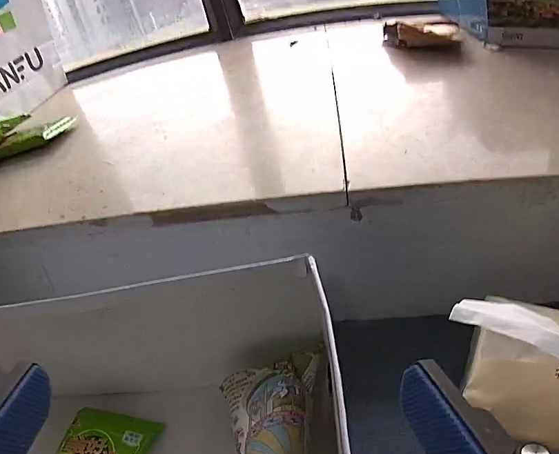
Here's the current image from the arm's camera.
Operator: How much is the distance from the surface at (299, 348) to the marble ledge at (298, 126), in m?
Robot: 0.190 meters
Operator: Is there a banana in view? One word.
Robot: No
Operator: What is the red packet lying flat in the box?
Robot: The packet lying flat is green, not red.
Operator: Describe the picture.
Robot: An open white box holding two colourful packets sits below a pale, shiny window ledge with a few items on it, while blue gripper tips show at the lower edges.
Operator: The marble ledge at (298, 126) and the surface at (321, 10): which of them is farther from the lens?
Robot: The surface at (321, 10)
